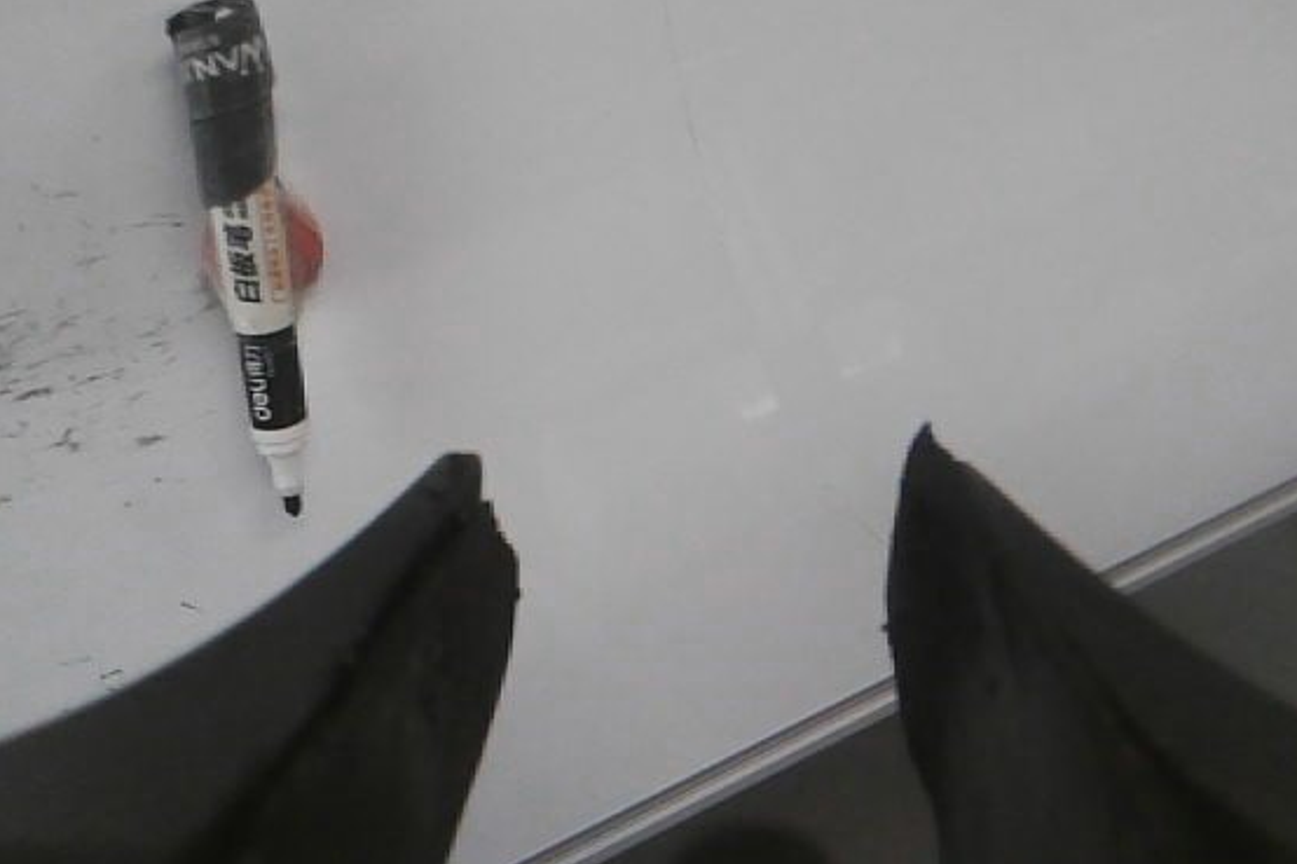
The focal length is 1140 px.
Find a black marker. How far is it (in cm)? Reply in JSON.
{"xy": [218, 38], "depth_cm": 26.0}
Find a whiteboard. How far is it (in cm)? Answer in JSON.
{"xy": [755, 120], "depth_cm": 34.2}
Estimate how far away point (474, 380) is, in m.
0.343
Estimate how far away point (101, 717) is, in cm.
7.1
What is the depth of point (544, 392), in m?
0.352
